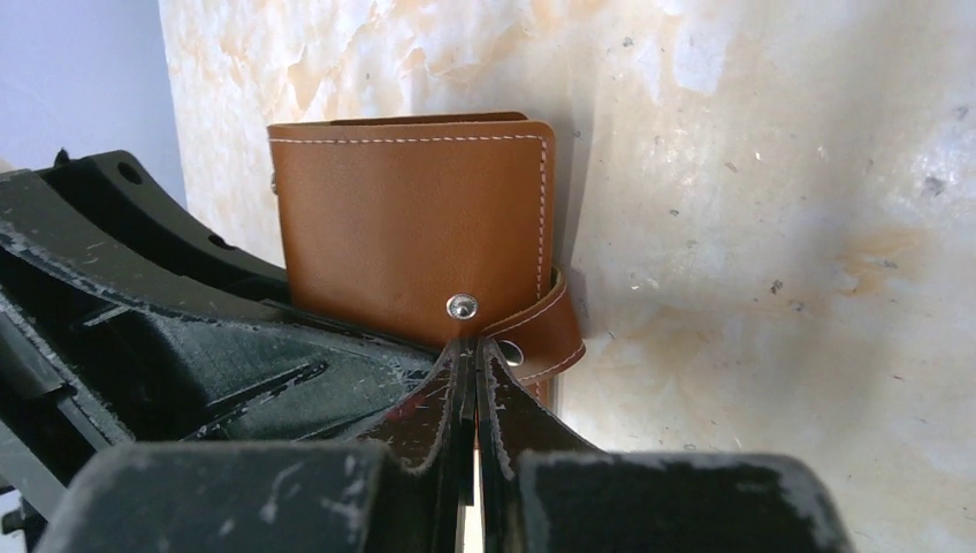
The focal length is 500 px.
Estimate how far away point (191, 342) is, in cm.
13.4
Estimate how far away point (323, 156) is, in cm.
13.3
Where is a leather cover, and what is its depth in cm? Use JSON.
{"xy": [418, 198], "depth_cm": 13.3}
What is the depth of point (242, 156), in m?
0.360
